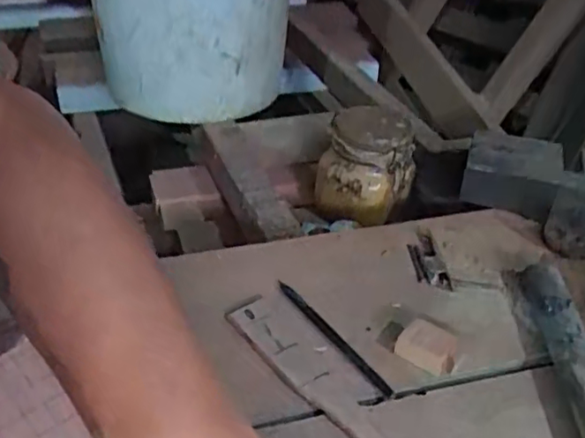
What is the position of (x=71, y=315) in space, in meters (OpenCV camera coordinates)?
(-0.089, 0.039, 0.243)

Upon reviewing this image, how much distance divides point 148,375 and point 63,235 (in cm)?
7.4

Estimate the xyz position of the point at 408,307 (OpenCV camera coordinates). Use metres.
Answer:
(0.097, 0.074, 0.514)

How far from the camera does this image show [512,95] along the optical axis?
3.613 ft

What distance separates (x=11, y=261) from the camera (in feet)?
0.849

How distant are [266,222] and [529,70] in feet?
1.840

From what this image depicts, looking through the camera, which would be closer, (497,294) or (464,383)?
(464,383)

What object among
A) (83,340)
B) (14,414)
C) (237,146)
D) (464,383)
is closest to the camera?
(83,340)

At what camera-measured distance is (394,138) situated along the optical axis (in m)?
0.693

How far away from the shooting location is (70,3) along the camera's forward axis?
1336mm

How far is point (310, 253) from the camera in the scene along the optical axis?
559mm

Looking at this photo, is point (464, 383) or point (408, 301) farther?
point (408, 301)

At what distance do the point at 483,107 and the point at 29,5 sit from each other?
1.037m

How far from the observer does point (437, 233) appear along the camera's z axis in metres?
0.597

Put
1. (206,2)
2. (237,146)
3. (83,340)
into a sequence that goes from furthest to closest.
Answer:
(237,146), (206,2), (83,340)

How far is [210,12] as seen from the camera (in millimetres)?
772

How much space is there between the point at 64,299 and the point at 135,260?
3.2 centimetres

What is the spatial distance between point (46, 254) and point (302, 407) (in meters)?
0.240

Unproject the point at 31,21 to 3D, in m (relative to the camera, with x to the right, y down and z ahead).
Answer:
(-0.610, -0.461, 1.410)

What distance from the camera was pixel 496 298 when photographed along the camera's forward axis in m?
0.534

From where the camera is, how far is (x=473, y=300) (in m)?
0.527

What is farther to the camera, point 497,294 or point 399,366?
point 497,294

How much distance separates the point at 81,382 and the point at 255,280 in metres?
0.315
